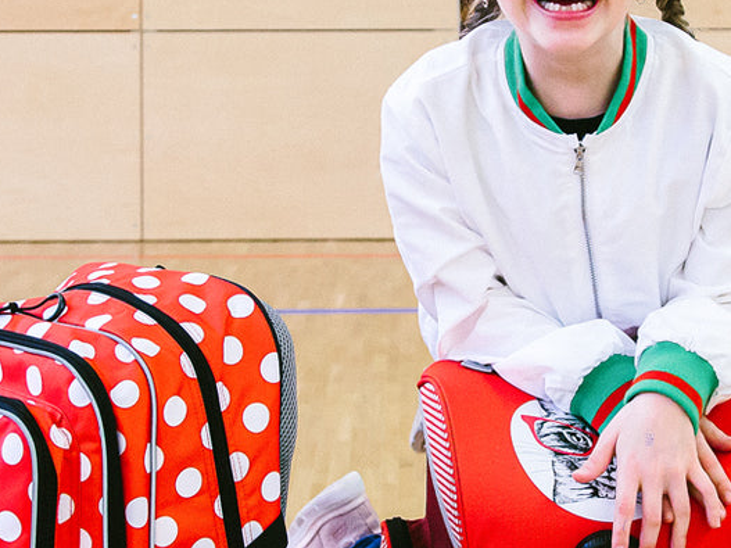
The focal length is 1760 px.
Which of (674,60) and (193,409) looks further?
(674,60)

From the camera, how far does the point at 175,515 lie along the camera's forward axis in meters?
1.40

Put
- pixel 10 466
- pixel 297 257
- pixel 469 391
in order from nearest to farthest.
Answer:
1. pixel 10 466
2. pixel 469 391
3. pixel 297 257

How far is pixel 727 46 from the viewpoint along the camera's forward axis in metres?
5.72

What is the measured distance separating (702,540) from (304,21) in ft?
14.5

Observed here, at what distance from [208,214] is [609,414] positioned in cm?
435

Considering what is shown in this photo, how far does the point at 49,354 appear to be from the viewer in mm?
1390

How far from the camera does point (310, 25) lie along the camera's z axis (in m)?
5.76

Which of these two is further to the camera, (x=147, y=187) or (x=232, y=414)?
(x=147, y=187)

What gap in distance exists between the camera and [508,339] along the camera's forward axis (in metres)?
1.65

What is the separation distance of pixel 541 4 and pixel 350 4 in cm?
418

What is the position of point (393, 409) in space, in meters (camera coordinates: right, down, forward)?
(0.05, 0.25, 3.19)

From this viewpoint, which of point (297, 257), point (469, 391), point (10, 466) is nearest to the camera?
point (10, 466)

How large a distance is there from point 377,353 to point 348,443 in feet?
2.73

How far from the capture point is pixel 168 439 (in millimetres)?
1400

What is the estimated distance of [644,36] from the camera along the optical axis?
169 centimetres

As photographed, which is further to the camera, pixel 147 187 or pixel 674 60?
pixel 147 187

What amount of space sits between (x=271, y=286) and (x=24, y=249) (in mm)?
1203

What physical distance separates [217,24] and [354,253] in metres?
0.90

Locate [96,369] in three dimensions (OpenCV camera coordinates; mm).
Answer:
(-209, 75, 1378)

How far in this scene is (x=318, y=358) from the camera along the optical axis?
3706 mm

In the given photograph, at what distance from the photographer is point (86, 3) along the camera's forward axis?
5.73 metres

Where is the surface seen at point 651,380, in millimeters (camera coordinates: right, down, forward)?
(242, 90, 1487)
